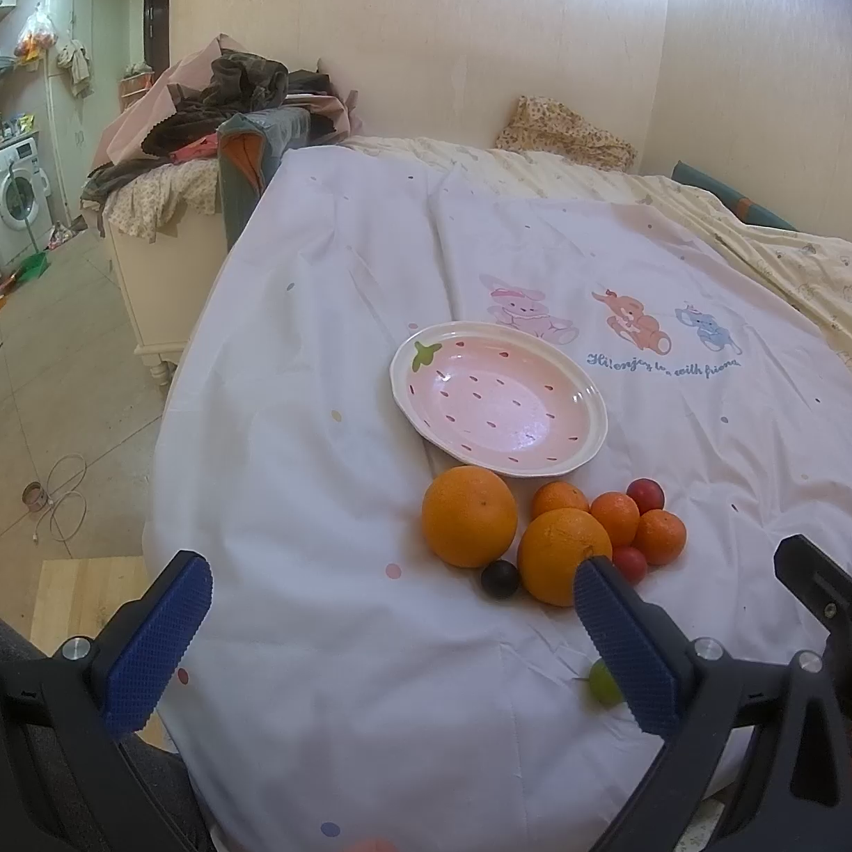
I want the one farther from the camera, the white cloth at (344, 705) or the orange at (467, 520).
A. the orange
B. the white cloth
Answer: A
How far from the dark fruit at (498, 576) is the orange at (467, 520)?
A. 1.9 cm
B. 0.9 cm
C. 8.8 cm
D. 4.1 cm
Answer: D
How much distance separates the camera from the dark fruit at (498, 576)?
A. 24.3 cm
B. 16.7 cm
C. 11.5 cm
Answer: A
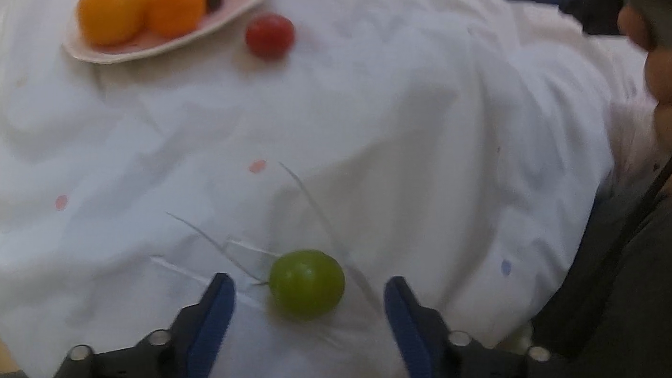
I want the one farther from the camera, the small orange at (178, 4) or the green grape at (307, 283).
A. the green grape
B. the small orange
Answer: B
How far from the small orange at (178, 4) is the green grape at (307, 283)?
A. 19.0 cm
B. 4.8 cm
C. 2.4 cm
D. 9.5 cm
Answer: A
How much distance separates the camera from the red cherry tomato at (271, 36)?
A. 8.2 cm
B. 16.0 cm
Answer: B
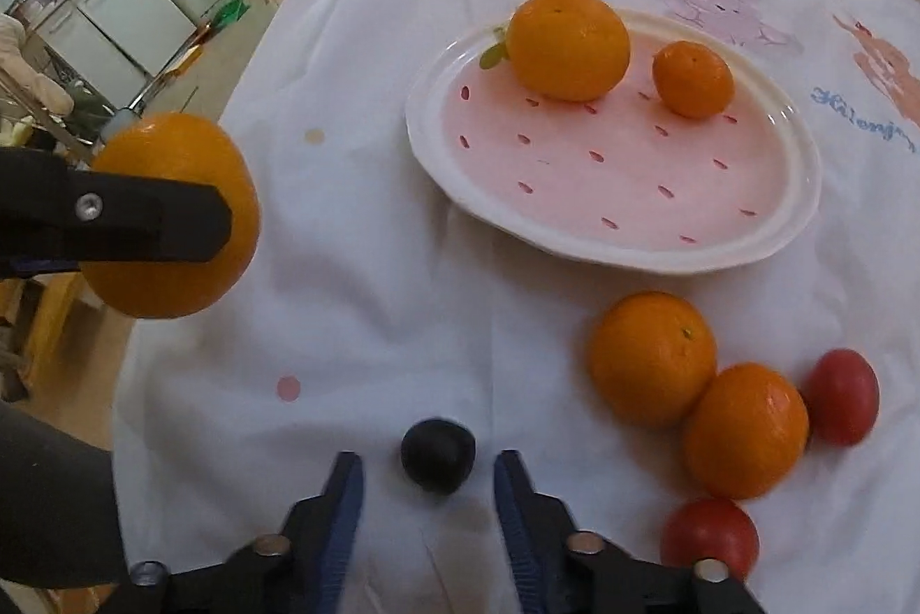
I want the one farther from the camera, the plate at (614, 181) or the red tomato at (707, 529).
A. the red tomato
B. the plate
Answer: B
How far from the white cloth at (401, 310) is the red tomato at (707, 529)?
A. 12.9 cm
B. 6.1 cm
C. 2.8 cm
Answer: A
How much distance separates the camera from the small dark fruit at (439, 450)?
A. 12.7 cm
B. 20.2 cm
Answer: A
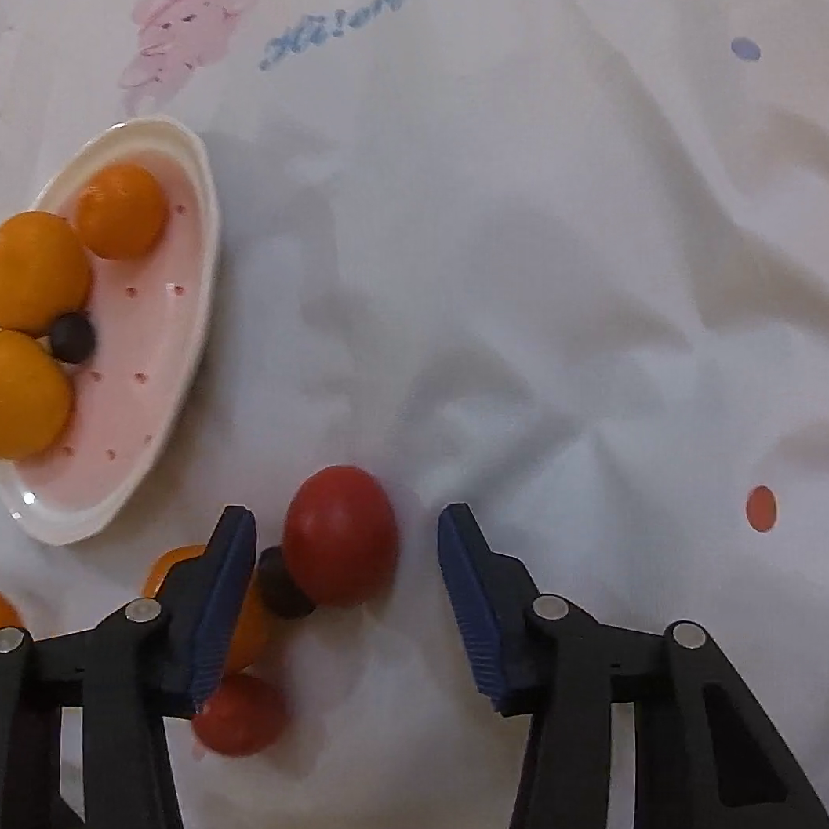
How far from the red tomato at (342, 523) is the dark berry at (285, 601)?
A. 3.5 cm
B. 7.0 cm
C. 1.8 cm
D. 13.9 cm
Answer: A
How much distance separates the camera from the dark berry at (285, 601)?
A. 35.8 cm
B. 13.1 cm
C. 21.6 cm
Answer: B
